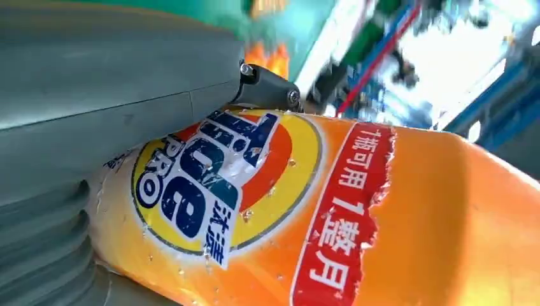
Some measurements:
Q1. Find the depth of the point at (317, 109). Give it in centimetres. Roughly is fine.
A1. About 122 cm.

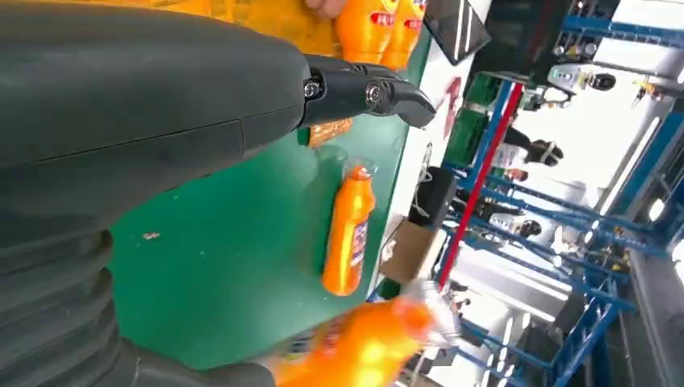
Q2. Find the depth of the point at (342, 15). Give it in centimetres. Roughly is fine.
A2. About 40 cm.

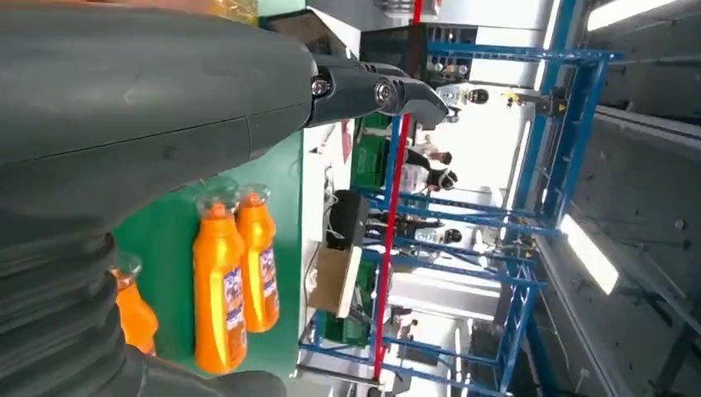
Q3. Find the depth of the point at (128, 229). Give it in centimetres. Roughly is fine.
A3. About 44 cm.

